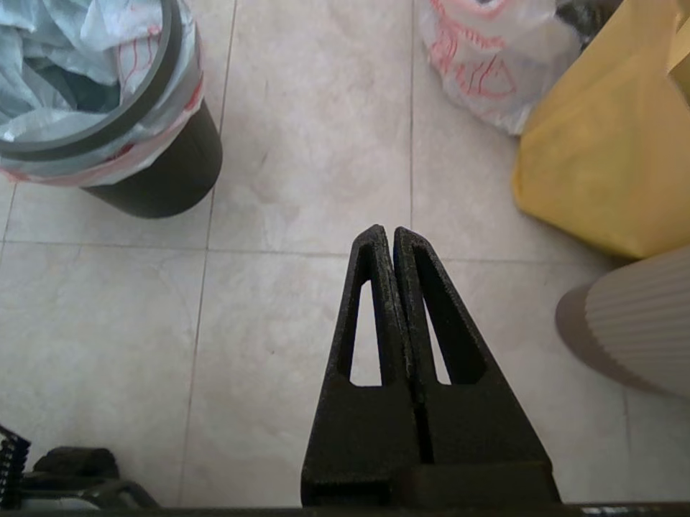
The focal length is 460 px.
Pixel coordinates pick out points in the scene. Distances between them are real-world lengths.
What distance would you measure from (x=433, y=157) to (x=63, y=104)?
0.50 metres

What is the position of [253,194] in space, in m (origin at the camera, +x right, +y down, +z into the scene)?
(-0.138, -0.097, 0.709)

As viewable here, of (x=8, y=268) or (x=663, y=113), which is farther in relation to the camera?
(x=8, y=268)

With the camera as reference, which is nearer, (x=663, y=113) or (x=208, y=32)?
(x=663, y=113)

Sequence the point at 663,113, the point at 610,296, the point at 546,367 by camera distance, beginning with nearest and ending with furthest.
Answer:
the point at 663,113 < the point at 610,296 < the point at 546,367

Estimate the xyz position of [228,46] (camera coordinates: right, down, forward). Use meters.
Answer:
(-0.192, -0.351, 0.771)

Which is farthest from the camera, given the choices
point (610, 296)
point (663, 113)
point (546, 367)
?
point (546, 367)

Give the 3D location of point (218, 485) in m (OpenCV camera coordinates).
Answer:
(-0.167, 0.300, 0.619)

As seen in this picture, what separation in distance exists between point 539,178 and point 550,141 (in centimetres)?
5.0

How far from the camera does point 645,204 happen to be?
0.47m

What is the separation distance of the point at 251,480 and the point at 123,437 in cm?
18.4

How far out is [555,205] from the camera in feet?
2.00

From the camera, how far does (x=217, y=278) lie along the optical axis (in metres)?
0.68

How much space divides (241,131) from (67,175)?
1.014 feet

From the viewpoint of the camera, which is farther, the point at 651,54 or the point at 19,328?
the point at 19,328

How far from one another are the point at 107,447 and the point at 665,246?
0.73 m

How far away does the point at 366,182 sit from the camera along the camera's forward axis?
2.327 feet

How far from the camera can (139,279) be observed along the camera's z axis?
682 mm

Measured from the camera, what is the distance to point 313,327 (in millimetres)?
663

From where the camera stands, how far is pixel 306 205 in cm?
70.4

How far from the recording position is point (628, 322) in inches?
18.48

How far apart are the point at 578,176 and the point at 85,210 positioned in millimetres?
695

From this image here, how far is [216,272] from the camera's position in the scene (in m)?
0.68
